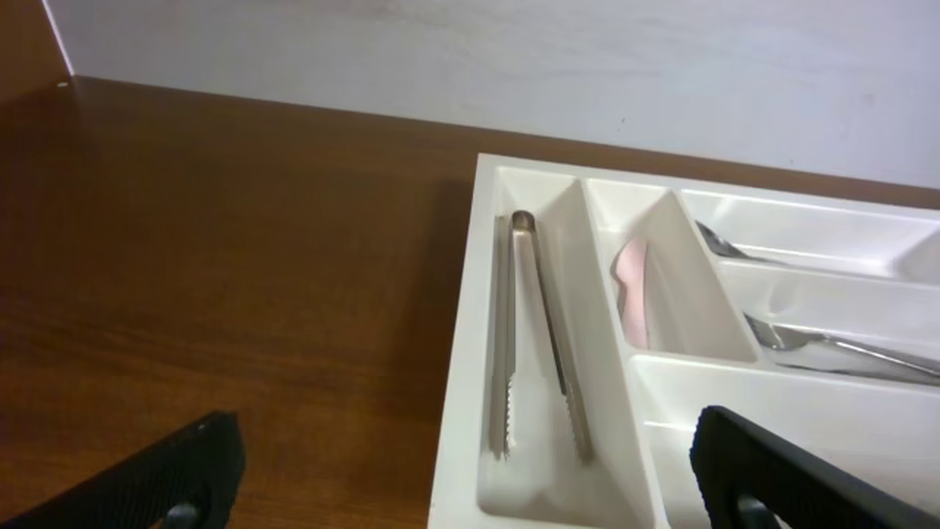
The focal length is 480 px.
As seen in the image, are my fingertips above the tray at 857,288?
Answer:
No.
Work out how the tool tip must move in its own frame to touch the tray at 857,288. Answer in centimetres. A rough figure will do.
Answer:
Right 27 centimetres, then down 9 centimetres, then forward 22 centimetres.
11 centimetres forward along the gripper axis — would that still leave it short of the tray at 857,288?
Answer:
Yes.
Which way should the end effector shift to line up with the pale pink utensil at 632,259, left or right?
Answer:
Right.
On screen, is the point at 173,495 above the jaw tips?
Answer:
No.
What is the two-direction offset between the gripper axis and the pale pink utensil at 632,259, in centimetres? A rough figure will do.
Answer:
Right 13 centimetres, then down 10 centimetres.
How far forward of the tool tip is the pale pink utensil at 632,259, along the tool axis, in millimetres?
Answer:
Approx. 289 millimetres.
